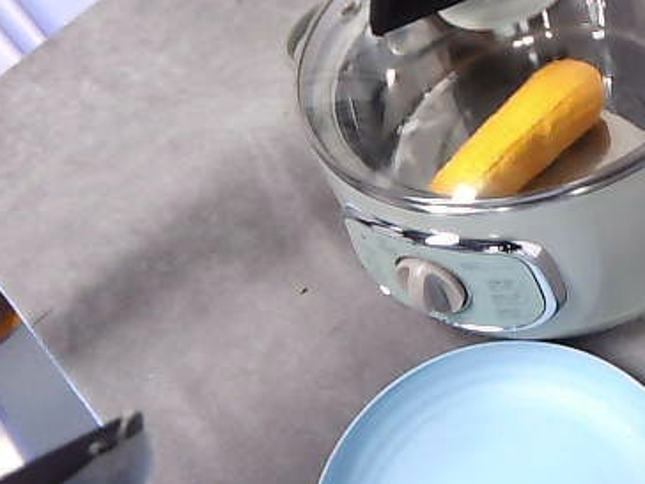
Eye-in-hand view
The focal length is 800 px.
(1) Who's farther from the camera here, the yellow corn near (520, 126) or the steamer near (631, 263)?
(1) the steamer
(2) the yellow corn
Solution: (2) the yellow corn
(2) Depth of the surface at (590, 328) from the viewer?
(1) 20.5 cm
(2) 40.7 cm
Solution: (2) 40.7 cm
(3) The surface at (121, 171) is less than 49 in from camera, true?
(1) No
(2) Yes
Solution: (2) Yes
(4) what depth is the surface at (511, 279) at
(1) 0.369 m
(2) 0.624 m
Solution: (1) 0.369 m
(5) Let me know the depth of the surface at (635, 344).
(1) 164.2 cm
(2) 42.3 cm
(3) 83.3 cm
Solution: (2) 42.3 cm
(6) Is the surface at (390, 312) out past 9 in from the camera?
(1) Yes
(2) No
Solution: (1) Yes
